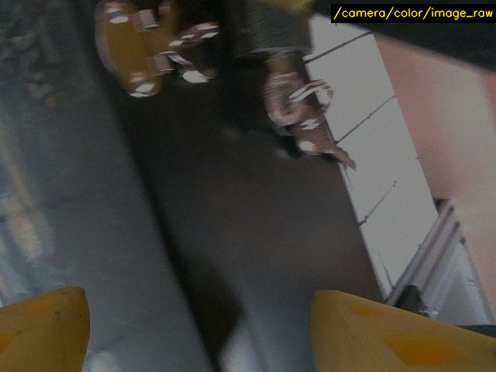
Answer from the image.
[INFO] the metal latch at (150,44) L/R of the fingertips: left
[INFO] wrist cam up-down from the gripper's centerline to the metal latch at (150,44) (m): up: 0.055
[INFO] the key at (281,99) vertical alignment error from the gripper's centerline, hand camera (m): up: 0.037
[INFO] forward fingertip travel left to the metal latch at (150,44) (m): 0.028
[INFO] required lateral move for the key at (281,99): right
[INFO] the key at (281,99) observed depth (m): 0.116
